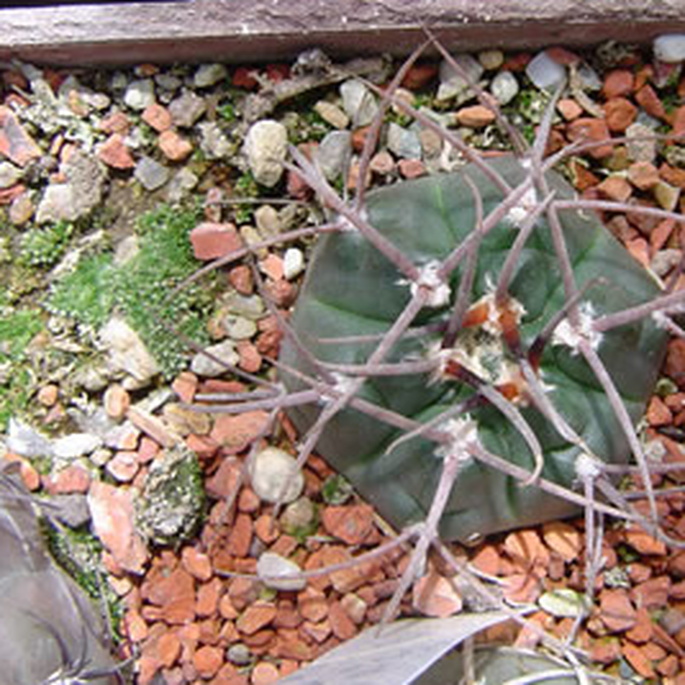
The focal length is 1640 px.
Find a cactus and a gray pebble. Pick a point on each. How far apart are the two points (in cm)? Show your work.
Cactus: at (475, 339), depth ≈ 34.8 cm
Gray pebble: at (170, 498), depth ≈ 39.7 cm
Difference across the image ≈ 8.2 cm
Depth difference = 39.7 - 34.8 = 4.9 cm
Distance = sqrt(difference across the image^2 + depth difference^2) = sqrt(8.2^2 + 4.9^2) = 9.6 cm
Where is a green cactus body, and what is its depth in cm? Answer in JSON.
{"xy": [537, 293], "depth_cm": 35.0}
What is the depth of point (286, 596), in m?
0.40
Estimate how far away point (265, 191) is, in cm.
41.2
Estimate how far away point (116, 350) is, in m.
0.41
